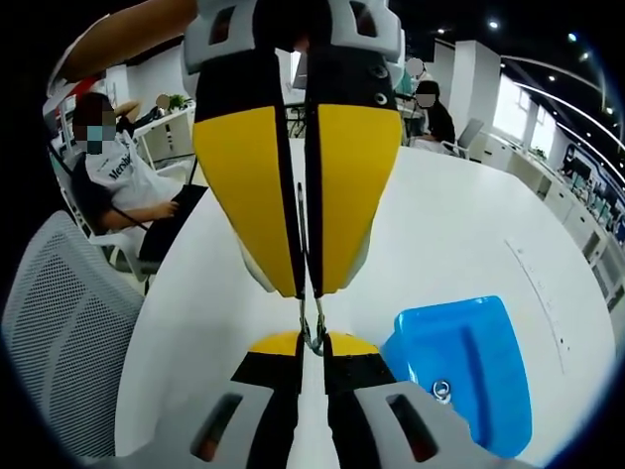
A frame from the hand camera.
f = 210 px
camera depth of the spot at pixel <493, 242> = 0.27m.
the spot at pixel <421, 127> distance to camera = 1.93m.
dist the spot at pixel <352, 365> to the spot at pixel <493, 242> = 0.36m.
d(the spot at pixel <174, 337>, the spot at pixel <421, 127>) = 2.60m.
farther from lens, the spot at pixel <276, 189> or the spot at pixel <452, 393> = The spot at pixel <452, 393>.
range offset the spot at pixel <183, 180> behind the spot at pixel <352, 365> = 0.77m.
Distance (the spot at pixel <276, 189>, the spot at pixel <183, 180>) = 1.04m.
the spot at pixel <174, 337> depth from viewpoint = 0.16m.
